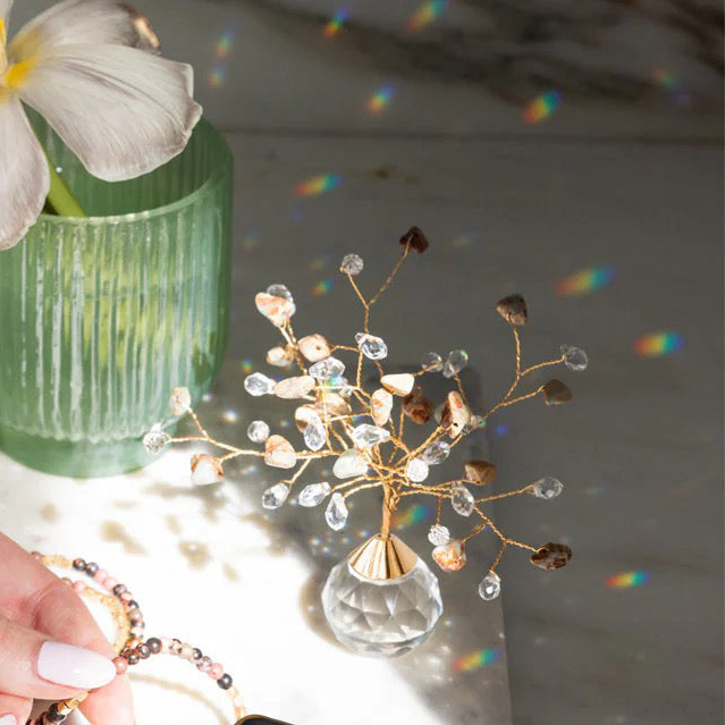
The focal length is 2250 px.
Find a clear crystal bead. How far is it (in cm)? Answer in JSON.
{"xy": [381, 609], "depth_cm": 69.3}
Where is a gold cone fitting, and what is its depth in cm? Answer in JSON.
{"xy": [382, 558], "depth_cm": 68.9}
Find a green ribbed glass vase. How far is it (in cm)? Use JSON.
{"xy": [100, 312], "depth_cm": 71.1}
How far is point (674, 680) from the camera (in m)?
0.70
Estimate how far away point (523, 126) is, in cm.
92.3
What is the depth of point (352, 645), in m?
0.70
